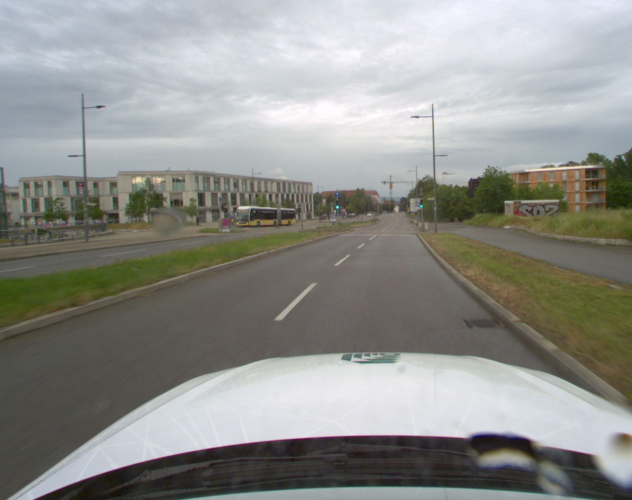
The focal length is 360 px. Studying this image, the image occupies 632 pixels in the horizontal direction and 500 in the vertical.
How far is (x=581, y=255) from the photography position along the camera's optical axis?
32.1 ft

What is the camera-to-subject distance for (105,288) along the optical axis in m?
7.76

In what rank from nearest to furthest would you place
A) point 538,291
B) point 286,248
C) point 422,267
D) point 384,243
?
1. point 538,291
2. point 422,267
3. point 286,248
4. point 384,243

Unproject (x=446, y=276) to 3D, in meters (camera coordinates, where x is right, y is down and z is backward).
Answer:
(3.27, 0.66, -8.72)

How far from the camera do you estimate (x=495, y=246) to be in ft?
45.9

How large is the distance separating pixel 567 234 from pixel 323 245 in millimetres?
11815

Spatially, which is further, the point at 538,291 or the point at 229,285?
the point at 229,285

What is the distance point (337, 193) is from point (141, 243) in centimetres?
1740

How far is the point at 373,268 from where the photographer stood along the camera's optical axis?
10295 millimetres

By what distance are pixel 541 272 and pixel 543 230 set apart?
13965 mm

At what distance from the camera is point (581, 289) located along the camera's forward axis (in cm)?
579

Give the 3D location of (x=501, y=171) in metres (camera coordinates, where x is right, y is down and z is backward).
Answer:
(23.83, -9.77, -42.71)

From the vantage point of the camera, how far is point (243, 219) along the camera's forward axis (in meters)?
59.5

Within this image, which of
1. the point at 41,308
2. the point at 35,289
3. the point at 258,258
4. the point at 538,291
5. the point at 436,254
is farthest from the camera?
the point at 258,258

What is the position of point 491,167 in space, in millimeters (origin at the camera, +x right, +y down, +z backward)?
(23343, -10697, -44528)

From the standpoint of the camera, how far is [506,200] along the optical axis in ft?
131

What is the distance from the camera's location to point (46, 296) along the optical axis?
22.9 feet

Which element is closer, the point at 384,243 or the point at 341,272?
the point at 341,272

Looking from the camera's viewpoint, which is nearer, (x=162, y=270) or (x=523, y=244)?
(x=162, y=270)

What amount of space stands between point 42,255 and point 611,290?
69.1 ft

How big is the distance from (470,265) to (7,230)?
1856 inches

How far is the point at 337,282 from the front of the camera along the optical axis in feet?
27.4

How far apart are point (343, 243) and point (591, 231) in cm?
1142
